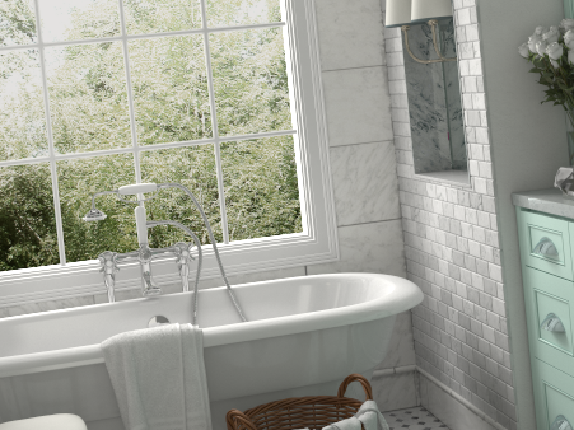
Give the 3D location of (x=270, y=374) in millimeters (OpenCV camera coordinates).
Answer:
(-63, 604, 4399)

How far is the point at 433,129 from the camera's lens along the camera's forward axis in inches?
206

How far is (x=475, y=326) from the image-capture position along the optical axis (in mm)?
4727

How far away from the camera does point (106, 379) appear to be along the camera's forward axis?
167 inches

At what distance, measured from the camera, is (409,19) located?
488 cm

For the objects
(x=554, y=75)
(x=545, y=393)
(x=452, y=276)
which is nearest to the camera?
(x=554, y=75)

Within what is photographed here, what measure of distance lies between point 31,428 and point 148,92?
6698 mm

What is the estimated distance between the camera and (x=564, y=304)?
405cm

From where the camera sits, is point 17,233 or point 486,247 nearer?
point 486,247

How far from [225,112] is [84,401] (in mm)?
6390

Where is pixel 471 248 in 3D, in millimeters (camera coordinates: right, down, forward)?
(755, 135, 4648)

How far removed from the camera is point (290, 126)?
10.6m

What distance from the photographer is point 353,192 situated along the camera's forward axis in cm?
547

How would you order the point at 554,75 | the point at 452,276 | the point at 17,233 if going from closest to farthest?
the point at 554,75 < the point at 452,276 < the point at 17,233

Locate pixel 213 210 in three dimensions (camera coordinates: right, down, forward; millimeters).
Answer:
(-683, -46, 10501)

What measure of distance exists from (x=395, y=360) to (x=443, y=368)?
42cm

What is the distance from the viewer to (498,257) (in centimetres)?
438

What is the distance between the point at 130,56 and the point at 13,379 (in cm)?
636

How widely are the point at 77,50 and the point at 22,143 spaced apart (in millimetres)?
961

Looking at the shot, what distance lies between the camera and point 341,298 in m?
5.09

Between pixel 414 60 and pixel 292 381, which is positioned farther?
pixel 414 60

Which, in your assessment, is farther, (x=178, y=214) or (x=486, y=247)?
(x=178, y=214)

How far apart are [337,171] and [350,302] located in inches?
27.6
